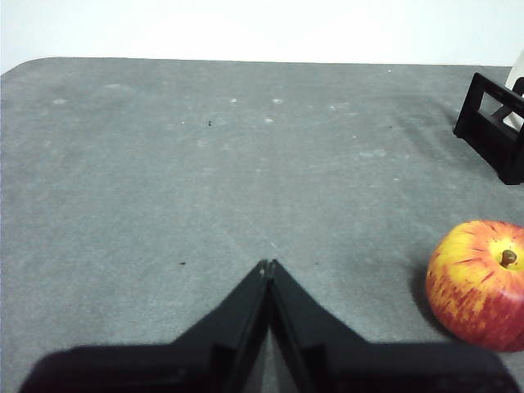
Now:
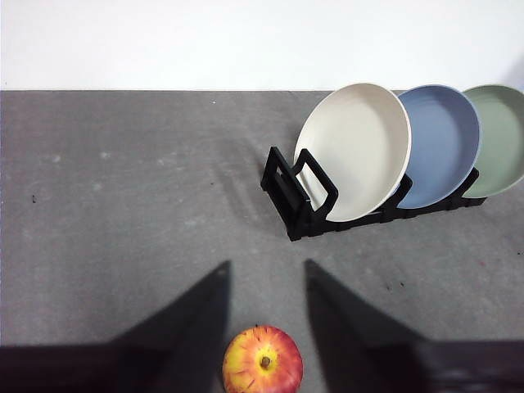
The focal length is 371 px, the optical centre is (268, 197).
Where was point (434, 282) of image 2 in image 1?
out of view
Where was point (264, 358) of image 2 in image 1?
[506, 250]
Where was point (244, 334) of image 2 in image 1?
[467, 223]
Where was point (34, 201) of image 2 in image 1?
[210, 125]
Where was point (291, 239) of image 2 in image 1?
[506, 183]
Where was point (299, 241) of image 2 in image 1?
[517, 186]
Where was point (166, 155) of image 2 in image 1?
[338, 104]
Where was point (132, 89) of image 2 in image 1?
[304, 61]
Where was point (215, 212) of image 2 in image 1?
[396, 149]
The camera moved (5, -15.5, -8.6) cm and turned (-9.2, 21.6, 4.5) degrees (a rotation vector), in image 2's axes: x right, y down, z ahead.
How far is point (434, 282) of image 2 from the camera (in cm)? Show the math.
In image 1: out of view, so can't triangulate
Depth by eye ≈ 52.0 cm
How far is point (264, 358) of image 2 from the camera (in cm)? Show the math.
In image 1: (506, 250)
Lens distortion: small
Corrected for the turn = (506, 250) rotated by (9.2, -21.6, -4.5) degrees = (340, 175)
Parallax in y = 175 - 358 = -183 px
Pixels from centre = 175 - 197 = -22 px
Depth = (focal length × move down - pixels from centre × move ahead) / parallax = (371 × (-15.5) - (-22) × (-8.6)) / (-183) = (-5750.5 - 189.2) / (-183) = -5939.7 / (-183) = 32.5 cm
